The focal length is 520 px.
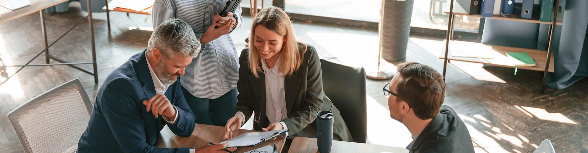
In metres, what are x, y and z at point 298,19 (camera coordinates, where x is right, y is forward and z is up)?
(0.06, 6.33, 0.70)

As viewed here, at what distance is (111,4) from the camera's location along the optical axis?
233 inches

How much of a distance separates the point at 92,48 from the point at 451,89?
3165 millimetres

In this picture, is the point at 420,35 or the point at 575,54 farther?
the point at 420,35

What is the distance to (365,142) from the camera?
2.83 m

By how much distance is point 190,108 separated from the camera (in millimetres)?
2826

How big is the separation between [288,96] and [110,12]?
4.81m

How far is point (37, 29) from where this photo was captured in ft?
19.6

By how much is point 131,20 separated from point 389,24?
10.6ft

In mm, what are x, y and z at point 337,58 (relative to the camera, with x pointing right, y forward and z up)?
(433, 5203, 180)

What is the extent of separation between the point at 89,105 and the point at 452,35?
3.80 m

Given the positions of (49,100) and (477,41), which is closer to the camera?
(49,100)

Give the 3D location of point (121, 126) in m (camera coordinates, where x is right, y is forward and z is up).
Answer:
(-0.69, 2.08, -0.20)

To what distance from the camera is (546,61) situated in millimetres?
4312

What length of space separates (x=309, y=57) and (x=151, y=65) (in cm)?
76

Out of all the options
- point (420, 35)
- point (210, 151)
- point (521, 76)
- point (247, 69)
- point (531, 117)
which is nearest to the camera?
point (210, 151)

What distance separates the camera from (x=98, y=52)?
5391 mm

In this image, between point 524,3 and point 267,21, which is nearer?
point 267,21

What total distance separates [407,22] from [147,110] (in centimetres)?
343

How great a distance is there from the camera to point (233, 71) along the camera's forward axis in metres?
2.86

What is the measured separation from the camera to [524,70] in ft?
15.9

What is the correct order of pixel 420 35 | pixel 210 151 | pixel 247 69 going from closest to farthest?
pixel 210 151
pixel 247 69
pixel 420 35
